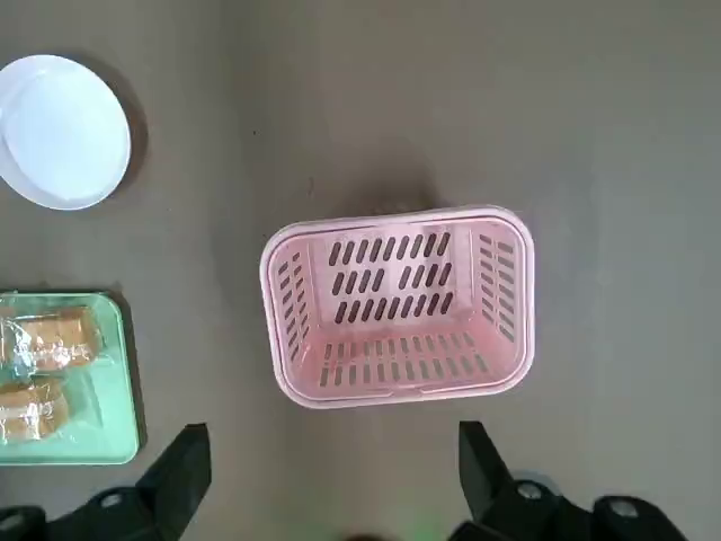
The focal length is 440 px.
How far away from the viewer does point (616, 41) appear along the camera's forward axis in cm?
52.6

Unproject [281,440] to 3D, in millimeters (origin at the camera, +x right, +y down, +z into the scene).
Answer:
(-121, 251, 651)

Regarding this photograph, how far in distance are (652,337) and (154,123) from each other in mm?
732

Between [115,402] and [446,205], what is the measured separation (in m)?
0.557

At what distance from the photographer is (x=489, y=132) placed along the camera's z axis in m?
0.551

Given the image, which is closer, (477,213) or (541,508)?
(541,508)

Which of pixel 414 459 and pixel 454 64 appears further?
pixel 414 459

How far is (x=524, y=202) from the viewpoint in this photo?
0.570 meters

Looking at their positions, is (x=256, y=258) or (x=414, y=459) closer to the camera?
(x=256, y=258)

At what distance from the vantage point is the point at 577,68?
1.748 feet

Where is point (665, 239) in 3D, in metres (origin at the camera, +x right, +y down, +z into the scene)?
(0.405, -0.044, 0.578)

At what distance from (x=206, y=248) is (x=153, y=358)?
0.185 metres

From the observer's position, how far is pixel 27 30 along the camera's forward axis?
0.531 meters

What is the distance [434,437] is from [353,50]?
54.4 centimetres

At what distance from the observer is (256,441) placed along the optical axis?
65.2 cm

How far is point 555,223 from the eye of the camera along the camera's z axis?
0.575 m

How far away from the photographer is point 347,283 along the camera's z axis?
1.964ft

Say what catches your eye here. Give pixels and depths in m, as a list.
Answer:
- basket (397, 303): 0.605 m
